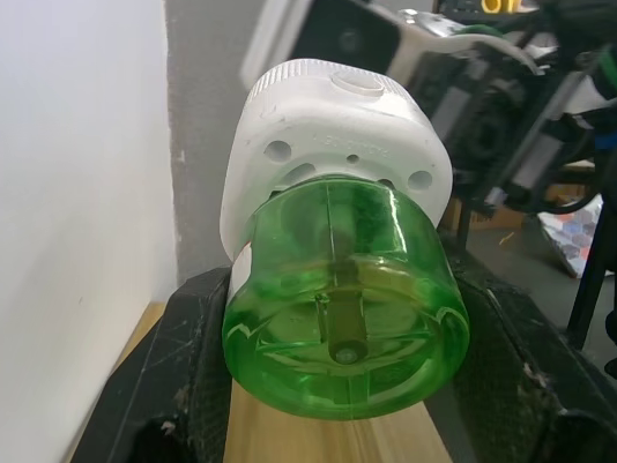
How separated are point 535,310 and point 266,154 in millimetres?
55

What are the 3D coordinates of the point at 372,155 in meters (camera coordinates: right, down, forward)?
(0.013, -0.015, 0.092)

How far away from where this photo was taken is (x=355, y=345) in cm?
7.4

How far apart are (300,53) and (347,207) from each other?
8.6 cm

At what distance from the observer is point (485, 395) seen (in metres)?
0.071

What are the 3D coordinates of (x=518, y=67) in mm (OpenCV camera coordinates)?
(71, -55, 156)

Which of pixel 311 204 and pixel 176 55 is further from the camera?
pixel 176 55

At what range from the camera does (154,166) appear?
548 mm

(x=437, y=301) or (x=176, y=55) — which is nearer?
(x=437, y=301)

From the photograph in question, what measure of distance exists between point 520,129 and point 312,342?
12.8 cm

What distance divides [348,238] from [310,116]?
0.029m

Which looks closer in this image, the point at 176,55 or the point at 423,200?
the point at 423,200

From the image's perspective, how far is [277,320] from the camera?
0.235 feet

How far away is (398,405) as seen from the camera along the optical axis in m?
0.081

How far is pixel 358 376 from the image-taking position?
78 millimetres

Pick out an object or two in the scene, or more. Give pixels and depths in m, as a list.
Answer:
- white heater (335, 139): 0.090 m
- green bottle (340, 299): 0.069 m

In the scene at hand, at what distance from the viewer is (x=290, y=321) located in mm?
72

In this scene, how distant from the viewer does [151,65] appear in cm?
52.9
